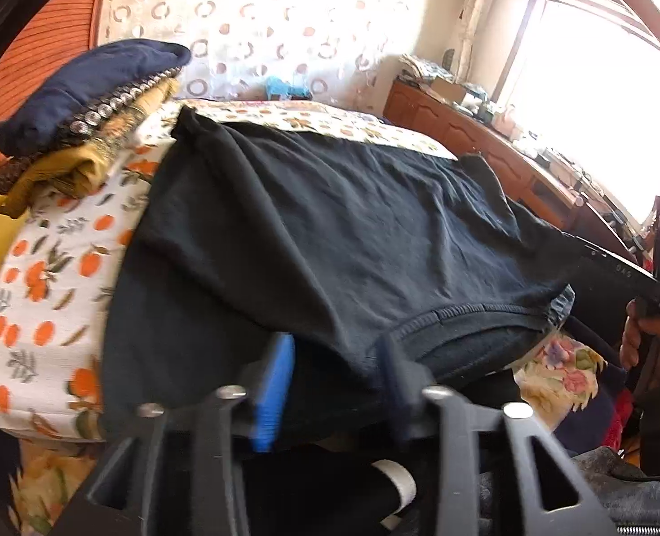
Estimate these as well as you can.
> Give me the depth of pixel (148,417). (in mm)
I'd estimate 61 mm.
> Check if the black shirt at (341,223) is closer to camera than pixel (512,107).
Yes
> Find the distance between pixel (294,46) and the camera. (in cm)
Estimated at 151.7 cm.
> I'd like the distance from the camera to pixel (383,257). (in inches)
It's 8.6 in away.
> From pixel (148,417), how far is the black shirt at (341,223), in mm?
About 201 mm, straight-line.
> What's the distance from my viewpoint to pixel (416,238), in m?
I'd say 0.249 m.
